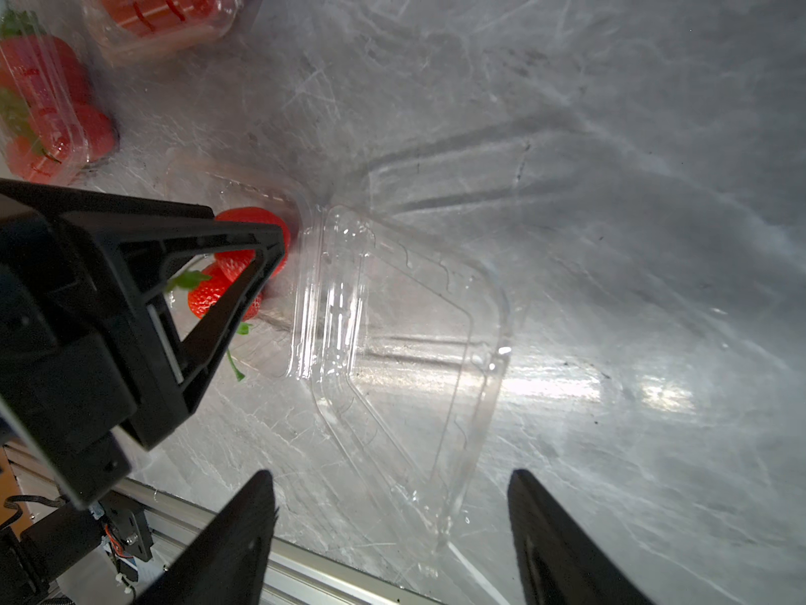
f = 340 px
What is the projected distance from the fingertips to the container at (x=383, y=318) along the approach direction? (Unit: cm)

9.8 centimeters

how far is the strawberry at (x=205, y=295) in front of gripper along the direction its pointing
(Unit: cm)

10.8 centimeters

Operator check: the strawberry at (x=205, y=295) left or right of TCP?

Left

